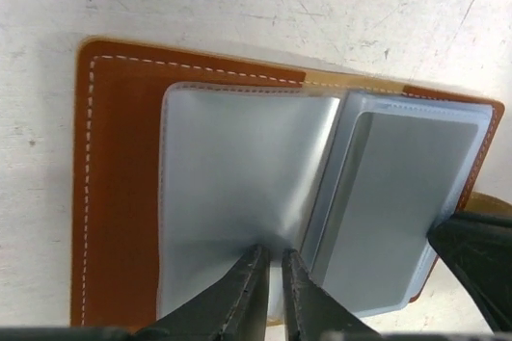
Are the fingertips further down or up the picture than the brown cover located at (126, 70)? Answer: down
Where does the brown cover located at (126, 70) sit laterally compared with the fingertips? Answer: 3.5 centimetres to the left
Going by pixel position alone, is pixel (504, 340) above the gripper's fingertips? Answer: no
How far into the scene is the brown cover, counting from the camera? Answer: 10.3 centimetres
